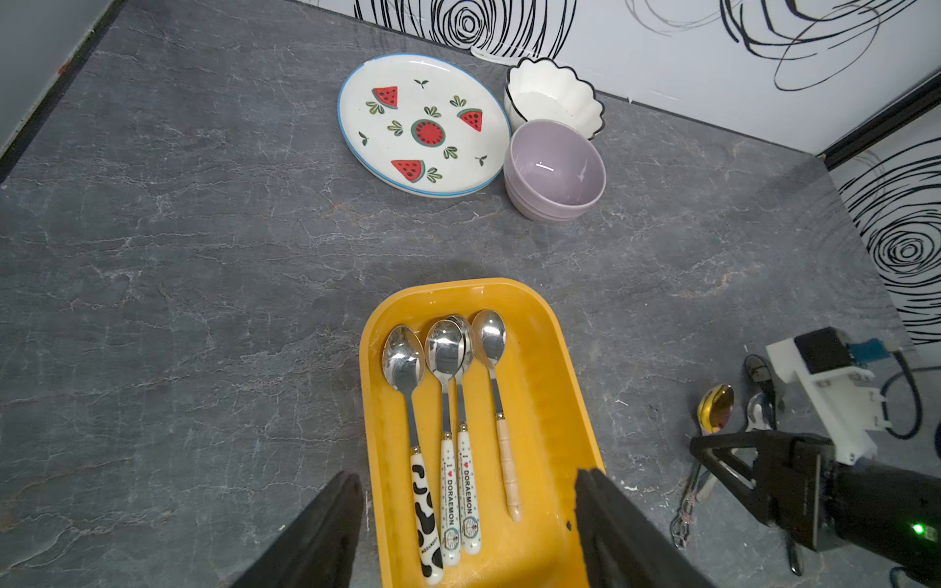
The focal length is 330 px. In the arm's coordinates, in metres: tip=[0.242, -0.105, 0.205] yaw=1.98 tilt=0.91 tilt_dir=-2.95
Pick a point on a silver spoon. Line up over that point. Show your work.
Silver spoon: at (488, 329)
Going straight down, the gripper lands at: (403, 463)
Error right in the picture ≈ 0.068 m
Error up in the picture ≈ 0.107 m
Picture right, in the arm's axes = (cos(yaw), sin(yaw)) = (cos(1.98), sin(1.98)) = (-0.398, 0.917)
Picture up, in the arm's axes = (-sin(yaw), cos(yaw)) = (-0.917, -0.398)
Move = error right · picture right + error up · picture up = 0.068 · (-0.398, 0.917) + 0.107 · (-0.917, -0.398) = (-0.125, 0.020) m
New position = tip + move = (0.242, -0.105) + (-0.125, 0.020) = (0.117, -0.085) m
Distance to move = √((-0.125)² + 0.020²) = 0.127 m
Already lined up (within 0.02 m)? 0.127 ≥ 0.02, so no
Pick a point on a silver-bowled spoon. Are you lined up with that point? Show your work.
Silver-bowled spoon: at (442, 341)
Going straight down, the gripper lands at: (403, 463)
Error right in the picture ≈ 0.025 m
Error up in the picture ≈ 0.094 m
Picture right, in the arm's axes = (cos(yaw), sin(yaw)) = (cos(1.98), sin(1.98)) = (-0.398, 0.917)
Picture up, in the arm's axes = (-sin(yaw), cos(yaw)) = (-0.917, -0.398)
Move = error right · picture right + error up · picture up = 0.025 · (-0.398, 0.917) + 0.094 · (-0.917, -0.398) = (-0.096, -0.014) m
New position = tip + move = (0.242, -0.105) + (-0.096, -0.014) = (0.146, -0.119) m
Distance to move = √((-0.096)² + (-0.014)²) = 0.097 m
Lined up (within 0.02 m)? 0.097 ≥ 0.02, so no
